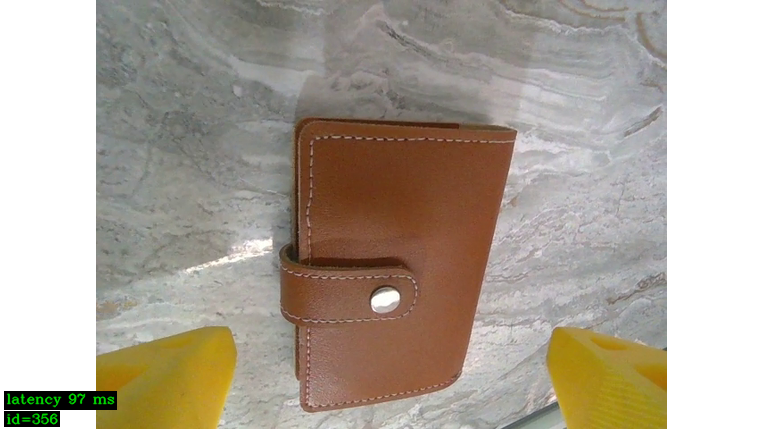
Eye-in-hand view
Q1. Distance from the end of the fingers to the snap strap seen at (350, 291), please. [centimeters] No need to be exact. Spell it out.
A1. two centimetres

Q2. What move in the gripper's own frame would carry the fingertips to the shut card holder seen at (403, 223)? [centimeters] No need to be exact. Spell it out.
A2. right: zero centimetres; up: two centimetres; forward: three centimetres

